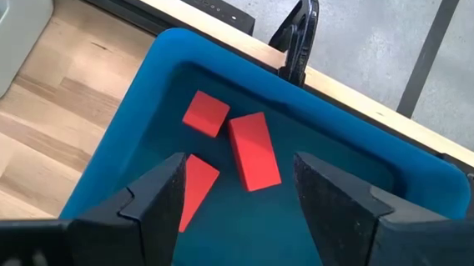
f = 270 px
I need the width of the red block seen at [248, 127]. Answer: About 31 millimeters
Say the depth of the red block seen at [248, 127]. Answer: About 225 millimeters
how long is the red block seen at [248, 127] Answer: About 60 millimeters
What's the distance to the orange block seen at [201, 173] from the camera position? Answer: About 233 millimeters
